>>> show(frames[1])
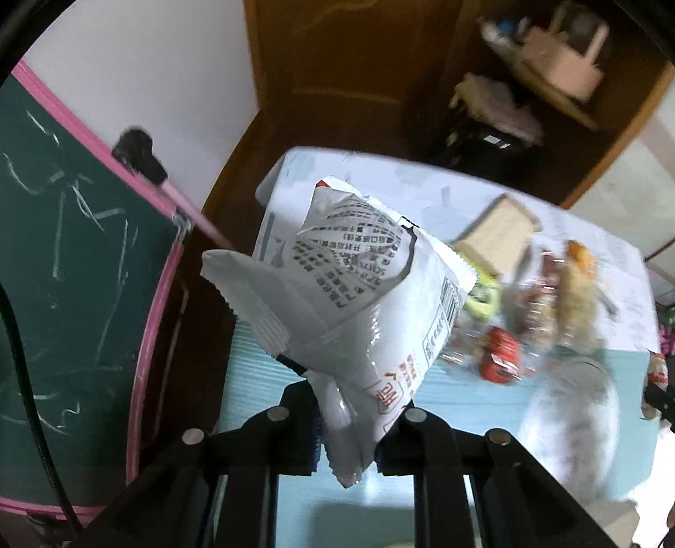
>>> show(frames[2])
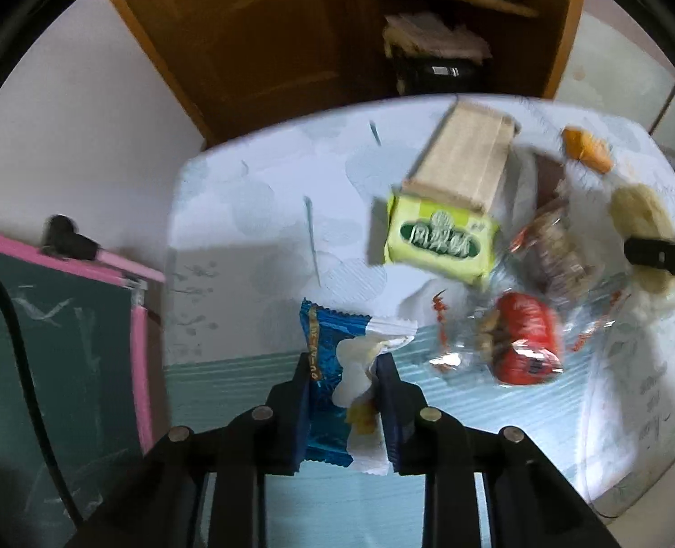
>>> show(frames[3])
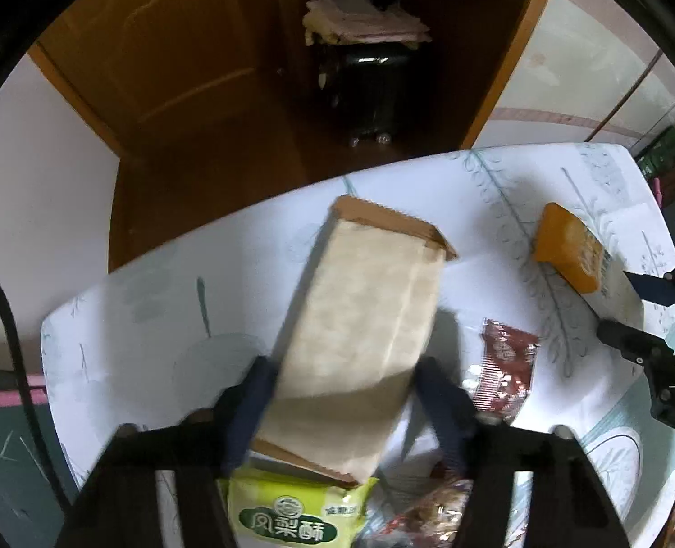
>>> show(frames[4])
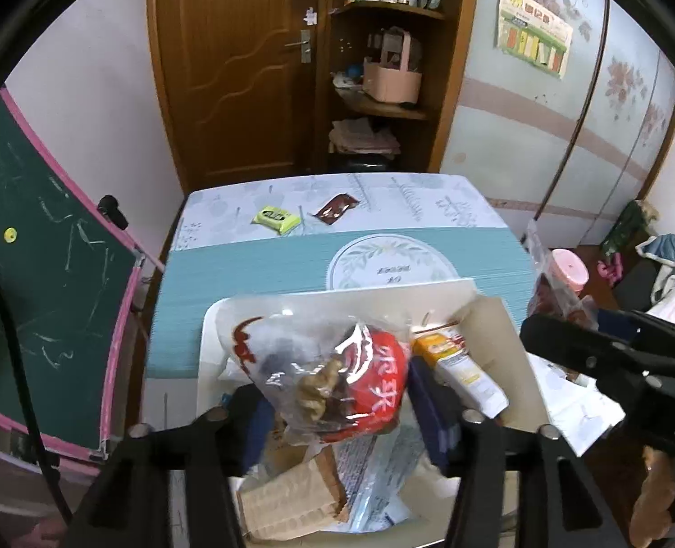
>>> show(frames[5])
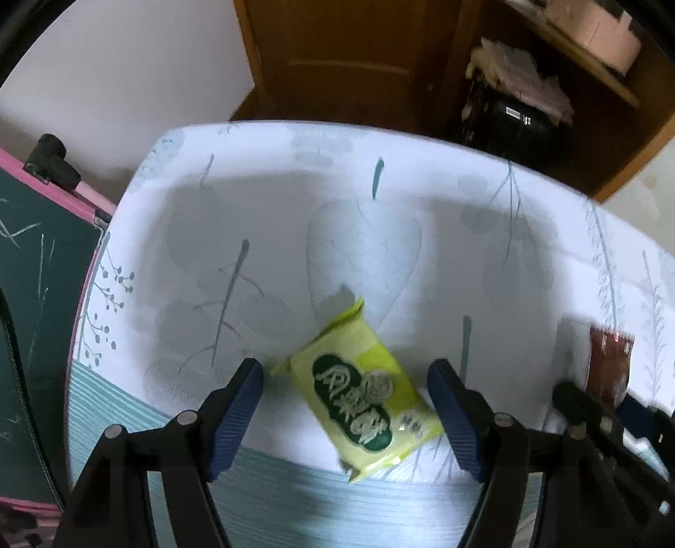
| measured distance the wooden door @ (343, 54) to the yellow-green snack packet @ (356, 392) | 125 centimeters |
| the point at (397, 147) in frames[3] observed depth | 96 centimeters |
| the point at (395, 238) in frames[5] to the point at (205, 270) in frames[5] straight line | 10 centimeters |
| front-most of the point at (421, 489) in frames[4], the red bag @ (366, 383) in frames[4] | The red bag @ (366, 383) in frames[4] |
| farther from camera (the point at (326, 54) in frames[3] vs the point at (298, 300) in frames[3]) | The point at (326, 54) in frames[3] |
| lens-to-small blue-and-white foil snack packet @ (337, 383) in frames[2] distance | 10 centimeters |
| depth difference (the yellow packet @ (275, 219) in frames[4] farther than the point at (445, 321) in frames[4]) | 11 centimeters |
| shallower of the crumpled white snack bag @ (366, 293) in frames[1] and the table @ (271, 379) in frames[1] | The crumpled white snack bag |
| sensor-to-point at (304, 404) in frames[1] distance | 8 centimeters |
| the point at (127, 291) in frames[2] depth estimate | 32 centimeters |
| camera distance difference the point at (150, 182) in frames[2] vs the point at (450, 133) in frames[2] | 60 centimeters |
